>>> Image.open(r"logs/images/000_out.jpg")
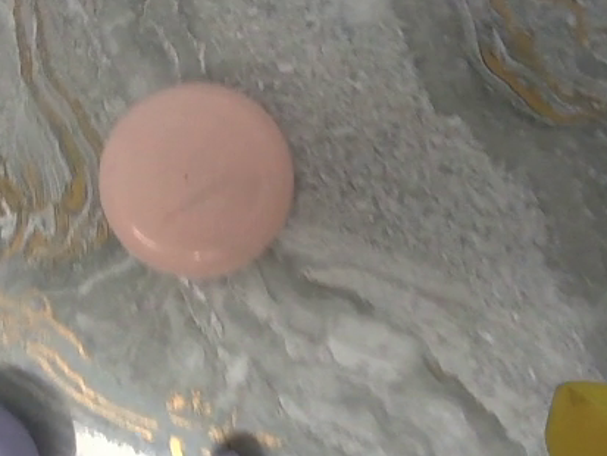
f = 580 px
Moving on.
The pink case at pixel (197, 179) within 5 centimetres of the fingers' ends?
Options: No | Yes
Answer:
No
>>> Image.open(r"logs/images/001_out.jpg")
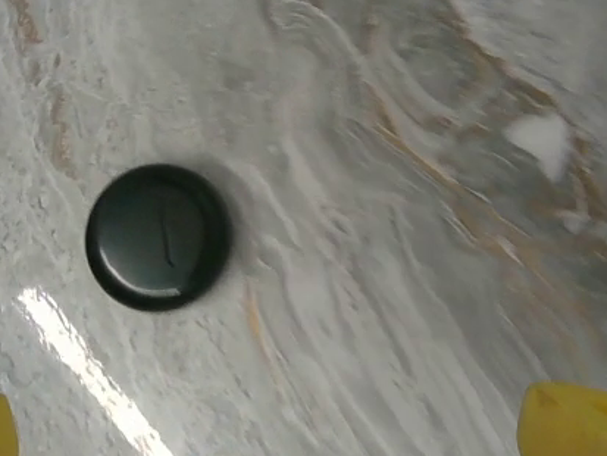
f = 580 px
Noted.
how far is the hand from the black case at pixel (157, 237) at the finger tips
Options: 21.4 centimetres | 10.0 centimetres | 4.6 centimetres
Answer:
10.0 centimetres
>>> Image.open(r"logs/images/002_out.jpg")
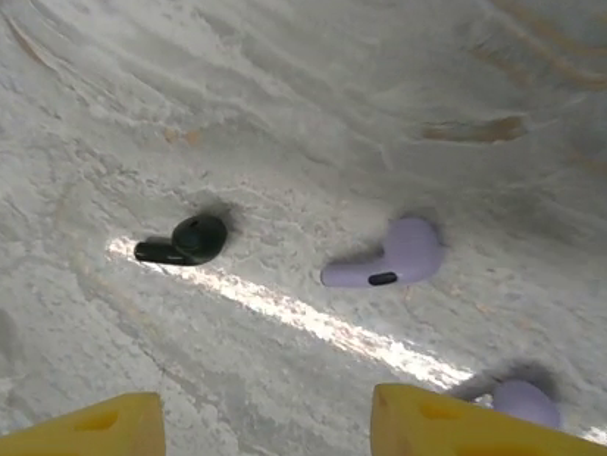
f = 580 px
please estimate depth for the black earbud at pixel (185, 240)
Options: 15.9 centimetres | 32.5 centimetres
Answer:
15.9 centimetres
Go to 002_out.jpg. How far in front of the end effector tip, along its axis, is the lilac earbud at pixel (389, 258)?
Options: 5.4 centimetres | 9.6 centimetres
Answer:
5.4 centimetres
